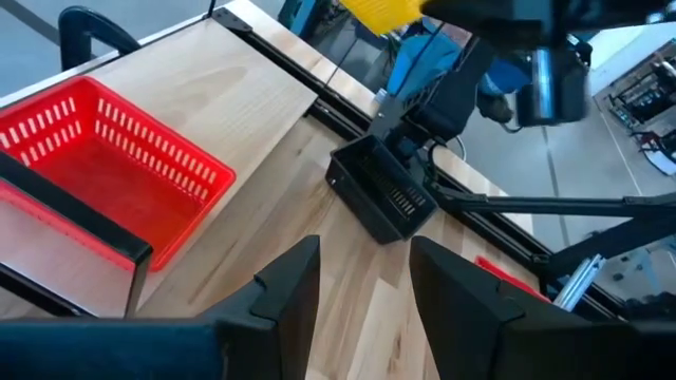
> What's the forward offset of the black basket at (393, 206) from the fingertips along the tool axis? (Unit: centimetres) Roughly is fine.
40 centimetres
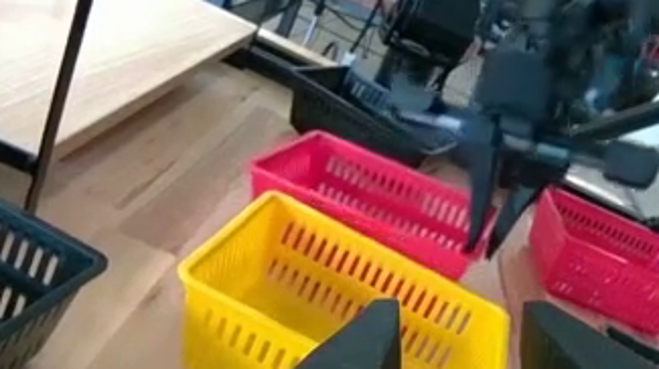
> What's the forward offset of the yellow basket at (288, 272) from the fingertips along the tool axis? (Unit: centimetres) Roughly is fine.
25 centimetres
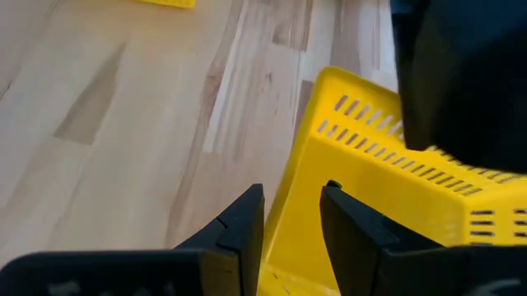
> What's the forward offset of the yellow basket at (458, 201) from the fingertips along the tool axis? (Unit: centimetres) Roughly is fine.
10 centimetres
